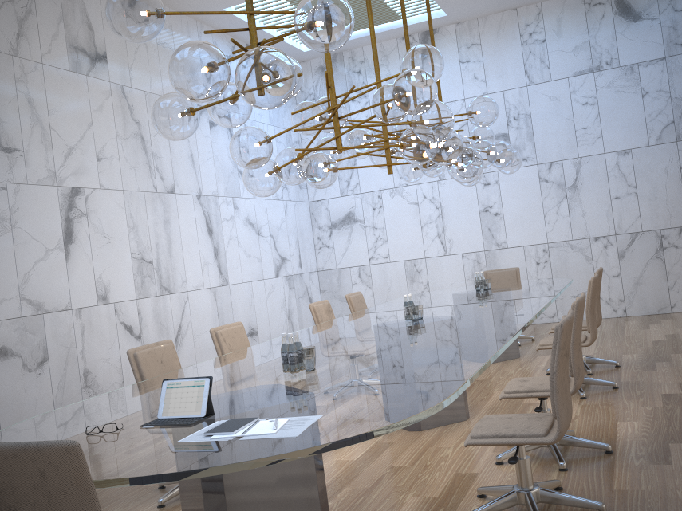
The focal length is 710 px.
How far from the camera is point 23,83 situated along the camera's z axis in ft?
22.5

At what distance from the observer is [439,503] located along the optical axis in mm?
3928

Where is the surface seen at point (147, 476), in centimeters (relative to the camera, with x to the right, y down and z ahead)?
(-58, 66, 213)

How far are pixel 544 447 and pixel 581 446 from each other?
0.96 feet

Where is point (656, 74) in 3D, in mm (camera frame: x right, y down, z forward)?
(4652, -2674, 10418)

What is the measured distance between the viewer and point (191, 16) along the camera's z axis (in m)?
9.72

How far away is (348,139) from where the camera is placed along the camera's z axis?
641cm

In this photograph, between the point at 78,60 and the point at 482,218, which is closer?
the point at 78,60

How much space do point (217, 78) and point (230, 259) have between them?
6.93 meters

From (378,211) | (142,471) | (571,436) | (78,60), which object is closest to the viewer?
(142,471)

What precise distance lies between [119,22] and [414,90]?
1748 mm

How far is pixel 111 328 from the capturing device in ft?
24.9

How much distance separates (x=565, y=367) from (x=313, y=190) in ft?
30.9

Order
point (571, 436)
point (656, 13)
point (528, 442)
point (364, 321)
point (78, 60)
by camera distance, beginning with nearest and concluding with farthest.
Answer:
point (528, 442) → point (571, 436) → point (364, 321) → point (78, 60) → point (656, 13)

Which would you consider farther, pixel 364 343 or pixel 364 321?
pixel 364 321

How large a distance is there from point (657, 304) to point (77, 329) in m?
8.12

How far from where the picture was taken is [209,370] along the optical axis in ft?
14.2

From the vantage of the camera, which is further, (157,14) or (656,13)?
(656,13)

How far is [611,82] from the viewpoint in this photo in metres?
10.7

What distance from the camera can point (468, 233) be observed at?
1158cm

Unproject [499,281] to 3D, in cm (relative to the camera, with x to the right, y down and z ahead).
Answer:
(220, 36, 981)

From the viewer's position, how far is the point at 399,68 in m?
11.9

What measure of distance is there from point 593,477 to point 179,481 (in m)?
2.30
